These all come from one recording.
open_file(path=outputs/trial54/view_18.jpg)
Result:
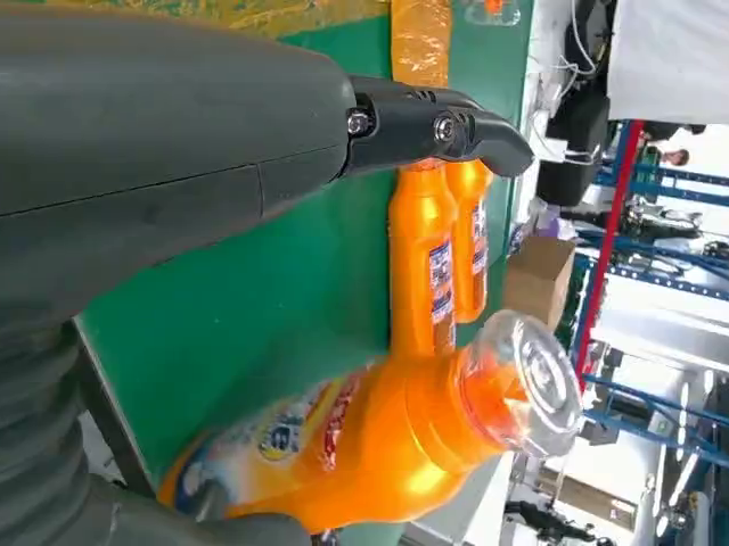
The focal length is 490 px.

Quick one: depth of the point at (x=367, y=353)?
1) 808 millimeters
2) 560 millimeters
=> 2) 560 millimeters
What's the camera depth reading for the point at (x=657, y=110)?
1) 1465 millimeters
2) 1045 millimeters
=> 2) 1045 millimeters
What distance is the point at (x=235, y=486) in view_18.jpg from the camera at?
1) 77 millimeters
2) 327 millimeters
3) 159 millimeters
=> 2) 327 millimeters
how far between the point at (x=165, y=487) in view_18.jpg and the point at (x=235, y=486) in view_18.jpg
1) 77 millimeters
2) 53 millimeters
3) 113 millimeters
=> 2) 53 millimeters
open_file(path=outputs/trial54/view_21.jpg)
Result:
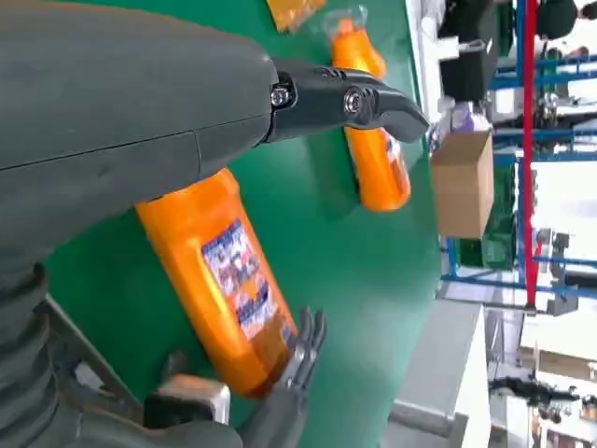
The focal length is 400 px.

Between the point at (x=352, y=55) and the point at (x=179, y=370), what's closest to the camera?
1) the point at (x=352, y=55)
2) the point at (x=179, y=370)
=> 2) the point at (x=179, y=370)
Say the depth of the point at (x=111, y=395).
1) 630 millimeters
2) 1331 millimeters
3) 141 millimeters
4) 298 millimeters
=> 4) 298 millimeters
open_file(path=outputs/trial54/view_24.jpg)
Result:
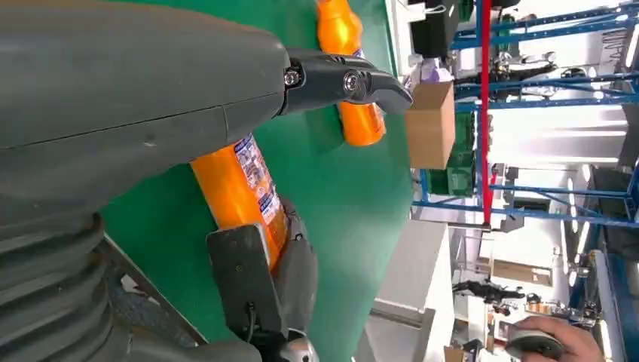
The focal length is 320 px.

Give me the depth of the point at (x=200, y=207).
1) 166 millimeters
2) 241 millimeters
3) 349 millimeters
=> 3) 349 millimeters
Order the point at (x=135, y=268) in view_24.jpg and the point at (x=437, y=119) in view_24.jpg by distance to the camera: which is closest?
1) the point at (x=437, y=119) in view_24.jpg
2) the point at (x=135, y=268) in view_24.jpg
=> 2) the point at (x=135, y=268) in view_24.jpg
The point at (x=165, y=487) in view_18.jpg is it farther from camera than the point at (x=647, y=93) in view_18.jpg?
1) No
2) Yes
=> 1) No
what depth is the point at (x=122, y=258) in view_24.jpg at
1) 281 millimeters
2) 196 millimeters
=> 1) 281 millimeters
